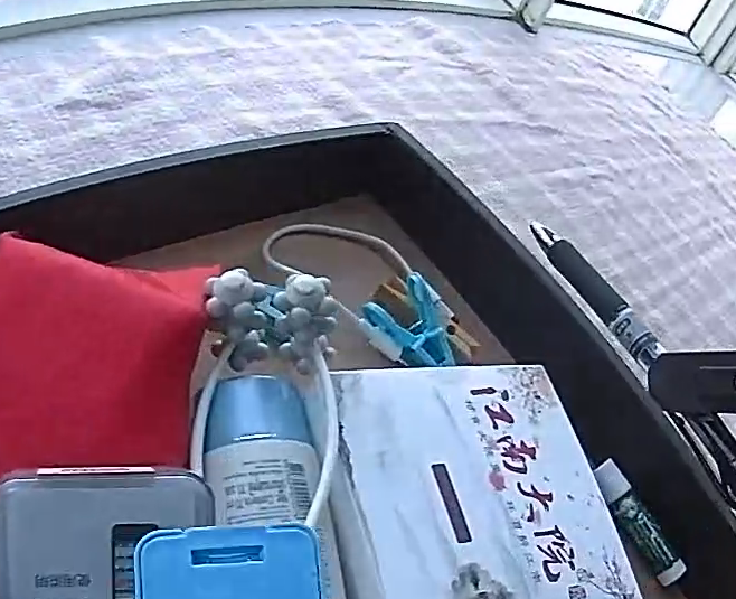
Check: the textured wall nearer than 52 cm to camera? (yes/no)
I can't see the textured wall here.
Depth check: is point x=677, y=439 in front of point x=697, y=71 from the camera's point of view? (yes/no)
yes
Where in the image can you see a white book?
x=474, y=504
Which is the far one, point x=320, y=106 or point x=46, y=218? Use a full sentence.
Of point x=320, y=106 and point x=46, y=218, the more remote from the camera is point x=320, y=106.
